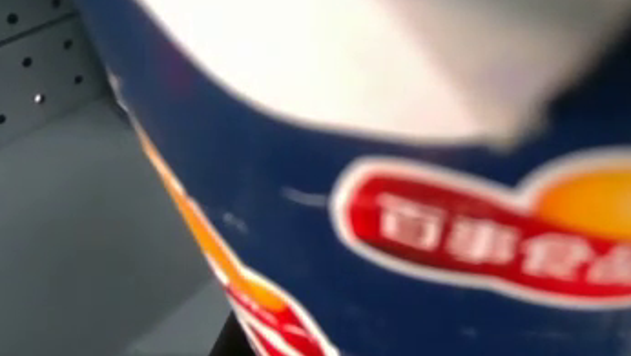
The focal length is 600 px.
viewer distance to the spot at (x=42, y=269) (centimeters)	28.7
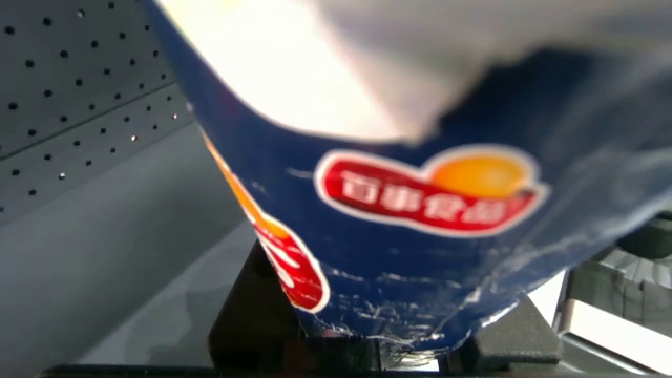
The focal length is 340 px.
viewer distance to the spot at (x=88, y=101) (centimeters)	30.5
